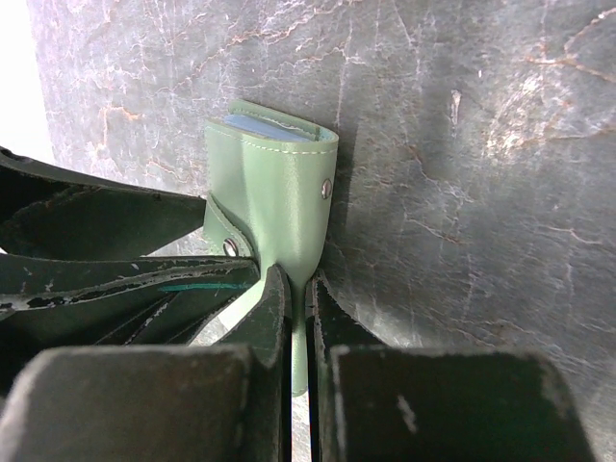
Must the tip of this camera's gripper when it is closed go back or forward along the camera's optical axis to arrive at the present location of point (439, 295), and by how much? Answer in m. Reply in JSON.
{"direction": "back", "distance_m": 0.034}

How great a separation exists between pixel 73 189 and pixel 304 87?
3.78 inches

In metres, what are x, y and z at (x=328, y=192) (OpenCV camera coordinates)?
(0.008, -0.014, 0.127)

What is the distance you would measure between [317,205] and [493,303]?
0.060 metres

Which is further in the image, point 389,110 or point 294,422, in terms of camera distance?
point 389,110

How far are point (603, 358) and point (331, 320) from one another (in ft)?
0.207

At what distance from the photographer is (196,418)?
0.030 m

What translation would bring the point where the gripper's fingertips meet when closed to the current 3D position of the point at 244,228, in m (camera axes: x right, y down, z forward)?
(-0.023, -0.019, 0.005)

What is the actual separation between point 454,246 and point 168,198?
0.403ft

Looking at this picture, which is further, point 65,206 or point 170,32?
point 170,32

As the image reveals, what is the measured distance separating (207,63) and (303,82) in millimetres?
71

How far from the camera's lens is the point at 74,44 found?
0.343 m

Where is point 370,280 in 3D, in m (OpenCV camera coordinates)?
(0.023, 0.017, 0.135)

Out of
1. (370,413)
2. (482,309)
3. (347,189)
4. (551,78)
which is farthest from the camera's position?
(347,189)

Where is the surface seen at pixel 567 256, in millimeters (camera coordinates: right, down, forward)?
(61, 6, 87)

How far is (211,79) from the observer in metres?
0.184

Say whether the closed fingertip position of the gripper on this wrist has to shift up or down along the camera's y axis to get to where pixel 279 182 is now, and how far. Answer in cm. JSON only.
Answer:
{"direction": "up", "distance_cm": 3.4}

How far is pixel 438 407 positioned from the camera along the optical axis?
3.1 cm

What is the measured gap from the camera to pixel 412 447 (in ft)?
0.096

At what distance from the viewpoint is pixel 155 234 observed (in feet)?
0.576

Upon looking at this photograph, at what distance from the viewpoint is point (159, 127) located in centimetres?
24.1

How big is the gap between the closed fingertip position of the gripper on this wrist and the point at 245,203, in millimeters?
36

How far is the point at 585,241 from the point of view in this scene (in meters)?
0.084

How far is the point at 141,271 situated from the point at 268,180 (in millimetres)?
51

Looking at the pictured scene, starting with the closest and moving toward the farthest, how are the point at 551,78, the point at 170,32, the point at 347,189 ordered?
1. the point at 551,78
2. the point at 347,189
3. the point at 170,32

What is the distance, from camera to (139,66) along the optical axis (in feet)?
0.805
